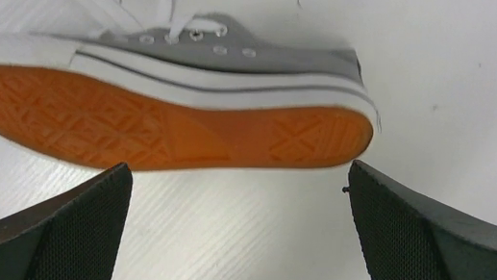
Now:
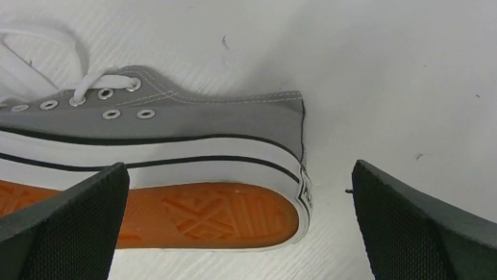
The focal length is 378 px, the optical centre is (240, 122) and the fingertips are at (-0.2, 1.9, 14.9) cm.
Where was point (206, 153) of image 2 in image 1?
[313, 84]
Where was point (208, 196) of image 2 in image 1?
[312, 118]
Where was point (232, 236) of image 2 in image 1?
[308, 156]
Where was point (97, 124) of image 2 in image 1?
[210, 57]
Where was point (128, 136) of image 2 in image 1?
[241, 68]
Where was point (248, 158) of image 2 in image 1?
[347, 90]
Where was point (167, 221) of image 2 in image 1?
[265, 141]
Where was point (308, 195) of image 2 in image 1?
[380, 123]
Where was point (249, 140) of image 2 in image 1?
[340, 78]
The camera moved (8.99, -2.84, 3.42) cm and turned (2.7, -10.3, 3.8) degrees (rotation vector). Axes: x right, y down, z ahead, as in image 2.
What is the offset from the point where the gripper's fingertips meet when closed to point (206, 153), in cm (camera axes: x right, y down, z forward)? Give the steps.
In image 1: (313, 84)
Lens distortion: small
Corrected for the turn = (313, 84) rotated by (-2.7, 10.3, -3.8) degrees = (384, 93)
Parallax in x = 384 - 206 = 178 px
Pixels from centre = 384 - 240 = 144 px
Depth = (focal length * move right - pixels from centre * move ahead) / parallax = (378 * 8.99 - 144 * 3.42) / 178 = (3398.22 - 492.48) / 178 = 2905.74 / 178 = 16.3 cm
Right of the camera = (x - centre x) * depth / focal length = (206 - 240) * 16.3 / 378 = -1.5 cm
Down from the camera = (y - centre y) * depth / focal length = (153 - 122) * 16.3 / 378 = 1.3 cm
From the fingertips = (right, down, depth) - fingertips = (-1.5, 1.3, 16.3) - (-0.2, 1.9, 14.9) = (-1.3, -0.6, 1.4) cm
Between the fingers? maybe
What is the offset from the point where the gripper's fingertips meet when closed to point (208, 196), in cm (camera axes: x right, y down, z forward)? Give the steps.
In image 1: (312, 118)
Lens distortion: small
Corrected for the turn = (312, 118) rotated by (-2.7, 10.3, -3.8) degrees = (386, 129)
Parallax in x = 386 - 208 = 178 px
Pixels from centre = 386 - 240 = 146 px
Depth = (focal length * move right - pixels from centre * move ahead) / parallax = (378 * 8.99 - 146 * 3.42) / 178 = (3398.22 - 499.32) / 178 = 2898.9 / 178 = 16.3 cm
Right of the camera = (x - centre x) * depth / focal length = (208 - 240) * 16.3 / 378 = -1.4 cm
Down from the camera = (y - centre y) * depth / focal length = (196 - 122) * 16.3 / 378 = 3.2 cm
From the fingertips = (right, down, depth) - fingertips = (-1.4, 3.2, 16.3) - (-0.2, 1.9, 14.9) = (-1.2, 1.3, 1.4) cm
Between the fingers? no
